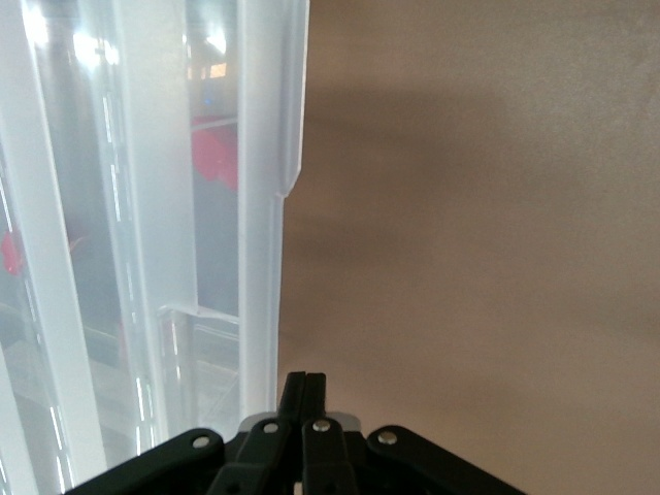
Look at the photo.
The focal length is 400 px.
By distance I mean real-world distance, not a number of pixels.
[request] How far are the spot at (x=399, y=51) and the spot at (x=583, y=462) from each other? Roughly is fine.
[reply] 33 cm.
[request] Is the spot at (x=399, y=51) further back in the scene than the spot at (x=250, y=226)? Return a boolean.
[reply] True
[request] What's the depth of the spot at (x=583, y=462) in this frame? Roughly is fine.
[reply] 31 cm.
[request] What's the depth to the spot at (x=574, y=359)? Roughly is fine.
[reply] 28 cm.
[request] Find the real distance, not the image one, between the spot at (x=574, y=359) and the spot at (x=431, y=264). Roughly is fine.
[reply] 12 cm.
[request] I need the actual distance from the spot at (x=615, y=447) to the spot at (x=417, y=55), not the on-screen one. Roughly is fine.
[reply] 32 cm.
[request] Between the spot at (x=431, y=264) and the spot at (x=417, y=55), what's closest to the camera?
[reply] The spot at (x=417, y=55).
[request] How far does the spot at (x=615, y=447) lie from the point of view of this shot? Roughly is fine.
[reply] 29 cm.
